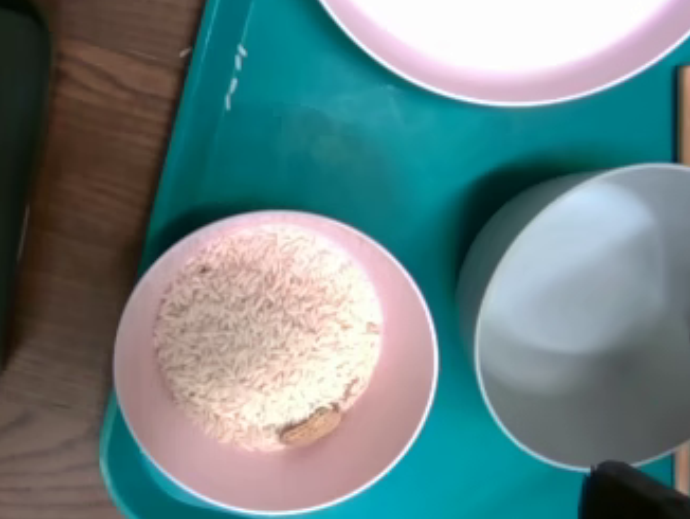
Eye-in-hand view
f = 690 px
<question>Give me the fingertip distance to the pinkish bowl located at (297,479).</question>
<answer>The distance from the fingertips to the pinkish bowl located at (297,479) is 195 millimetres.</answer>
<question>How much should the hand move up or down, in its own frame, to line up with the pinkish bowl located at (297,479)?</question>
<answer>The up/down move of the end effector in its own frame that lines it up with the pinkish bowl located at (297,479) is 136 millimetres down.</answer>
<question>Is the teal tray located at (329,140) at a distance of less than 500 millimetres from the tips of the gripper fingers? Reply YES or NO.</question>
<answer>YES.</answer>
